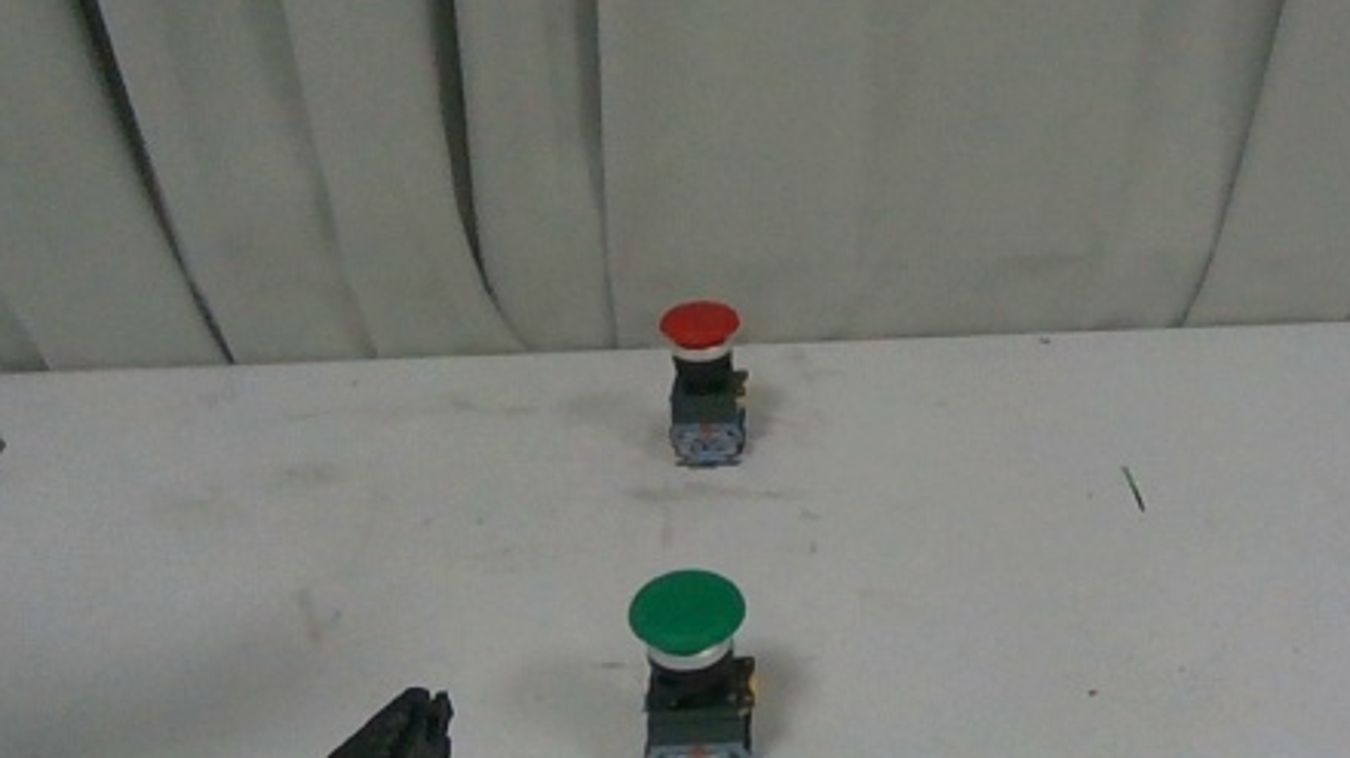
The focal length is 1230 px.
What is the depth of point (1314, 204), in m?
0.672
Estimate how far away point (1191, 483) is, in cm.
59.1
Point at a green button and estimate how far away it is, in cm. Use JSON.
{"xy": [685, 612], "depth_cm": 40.1}
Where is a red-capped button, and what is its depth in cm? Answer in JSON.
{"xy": [698, 326], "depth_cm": 58.4}
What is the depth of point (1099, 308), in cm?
71.2
